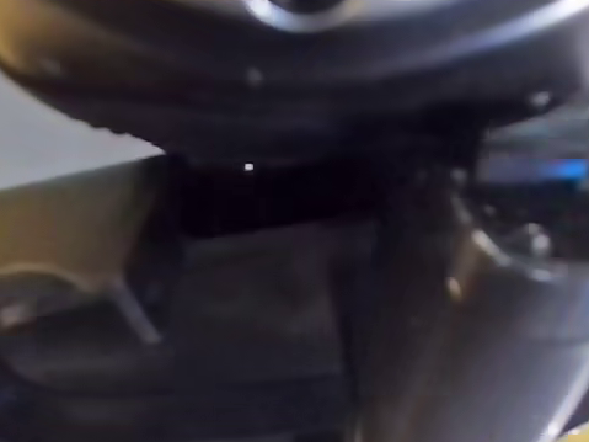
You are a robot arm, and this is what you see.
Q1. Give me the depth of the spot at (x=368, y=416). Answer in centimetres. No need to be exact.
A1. 8 cm, roughly.

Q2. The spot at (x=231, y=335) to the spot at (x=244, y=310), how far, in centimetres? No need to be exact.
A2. They're about 1 cm apart.

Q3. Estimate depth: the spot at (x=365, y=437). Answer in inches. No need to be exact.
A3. Roughly 3 in from the viewpoint.

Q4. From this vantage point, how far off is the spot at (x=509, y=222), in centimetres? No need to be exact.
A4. Estimated at 5 cm.

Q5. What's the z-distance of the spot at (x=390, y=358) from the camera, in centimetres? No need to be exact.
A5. I'd estimate 6 cm.

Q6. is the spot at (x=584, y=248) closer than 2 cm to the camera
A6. No

